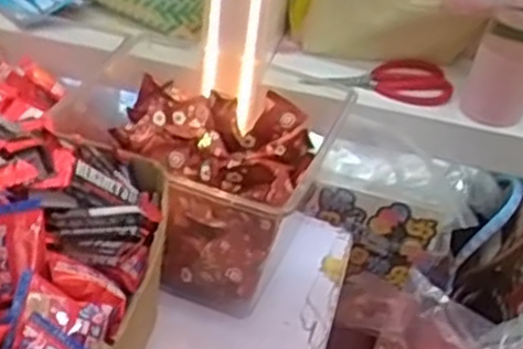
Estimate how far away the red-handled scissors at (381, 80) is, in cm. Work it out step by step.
Opposite edges: (308, 77), (444, 104)
Actual size across the line of sight ≈ 15.6 cm
Size in the image = √((444 - 308)² + (104 - 77)²) = 139 px
Focal length ≈ 790 px
Distance = focal length · actual size / size in the image = 790 · 15.6 / 139 = 88.7 cm
